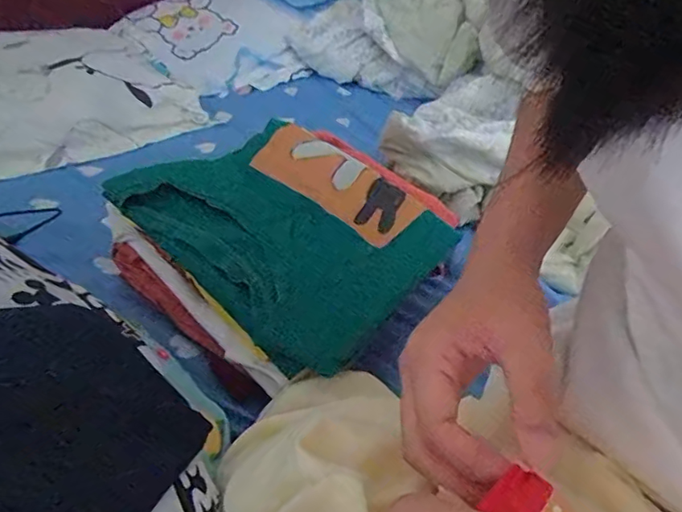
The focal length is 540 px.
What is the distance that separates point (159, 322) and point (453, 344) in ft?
1.07

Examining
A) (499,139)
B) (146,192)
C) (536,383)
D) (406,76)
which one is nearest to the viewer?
(536,383)

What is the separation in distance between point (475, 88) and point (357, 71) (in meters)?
0.25

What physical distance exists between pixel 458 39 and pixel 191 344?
0.69 m

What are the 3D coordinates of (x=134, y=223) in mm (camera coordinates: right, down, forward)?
(-179, -28, 464)

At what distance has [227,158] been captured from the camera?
570mm

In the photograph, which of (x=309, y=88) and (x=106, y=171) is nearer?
(x=106, y=171)

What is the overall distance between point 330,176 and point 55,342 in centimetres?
32.1

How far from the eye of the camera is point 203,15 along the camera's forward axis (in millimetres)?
1016

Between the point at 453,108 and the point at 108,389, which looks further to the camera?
the point at 453,108

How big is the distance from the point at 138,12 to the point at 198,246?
2.425 feet

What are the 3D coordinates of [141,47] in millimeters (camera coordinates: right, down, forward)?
(-351, -368, 945)

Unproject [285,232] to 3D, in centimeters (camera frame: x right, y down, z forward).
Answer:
(-5.1, -2.2, 49.0)

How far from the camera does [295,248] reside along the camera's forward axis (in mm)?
480

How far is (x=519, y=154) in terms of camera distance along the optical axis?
164mm

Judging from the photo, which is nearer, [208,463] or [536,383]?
[536,383]

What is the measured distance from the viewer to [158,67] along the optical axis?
898 millimetres

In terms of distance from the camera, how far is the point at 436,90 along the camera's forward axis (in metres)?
0.87

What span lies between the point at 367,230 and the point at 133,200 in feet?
0.71

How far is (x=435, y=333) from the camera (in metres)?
0.26

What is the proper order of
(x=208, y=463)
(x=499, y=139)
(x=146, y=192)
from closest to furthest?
(x=208, y=463) < (x=146, y=192) < (x=499, y=139)

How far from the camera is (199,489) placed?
294 mm

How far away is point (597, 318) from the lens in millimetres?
302
